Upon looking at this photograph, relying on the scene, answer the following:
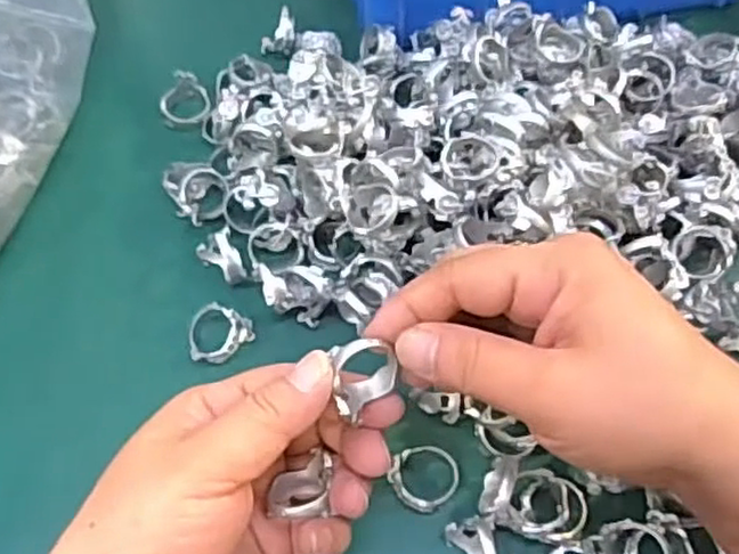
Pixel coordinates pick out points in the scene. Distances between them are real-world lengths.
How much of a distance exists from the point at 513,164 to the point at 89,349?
21.1 cm

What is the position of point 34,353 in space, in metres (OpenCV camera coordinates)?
(-0.154, 0.035, 0.357)

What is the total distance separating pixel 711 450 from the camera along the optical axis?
0.221 metres

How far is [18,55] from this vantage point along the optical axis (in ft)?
1.385

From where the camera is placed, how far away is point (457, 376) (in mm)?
244

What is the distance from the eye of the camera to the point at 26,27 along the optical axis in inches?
16.52

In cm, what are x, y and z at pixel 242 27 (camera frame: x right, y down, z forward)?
(-7.7, -15.1, 47.2)

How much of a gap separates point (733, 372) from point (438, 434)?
0.133 m

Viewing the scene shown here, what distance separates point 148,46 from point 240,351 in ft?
0.702

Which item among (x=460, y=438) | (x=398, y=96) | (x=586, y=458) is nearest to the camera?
(x=586, y=458)

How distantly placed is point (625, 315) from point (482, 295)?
43 millimetres

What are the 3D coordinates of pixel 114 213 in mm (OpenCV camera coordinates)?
(-129, -32, 394)

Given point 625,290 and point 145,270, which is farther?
point 145,270

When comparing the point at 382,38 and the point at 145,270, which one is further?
the point at 382,38

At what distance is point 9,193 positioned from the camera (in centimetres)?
38.5

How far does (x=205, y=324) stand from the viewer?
1.168 feet

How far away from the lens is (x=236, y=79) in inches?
16.38

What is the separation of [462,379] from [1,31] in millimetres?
326

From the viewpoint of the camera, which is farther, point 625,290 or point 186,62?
point 186,62

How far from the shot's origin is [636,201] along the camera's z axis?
1.132ft

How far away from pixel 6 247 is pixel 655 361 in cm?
30.8

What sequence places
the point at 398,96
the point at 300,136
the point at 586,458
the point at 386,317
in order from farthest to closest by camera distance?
the point at 398,96
the point at 300,136
the point at 386,317
the point at 586,458

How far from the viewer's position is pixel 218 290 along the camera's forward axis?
0.369 m
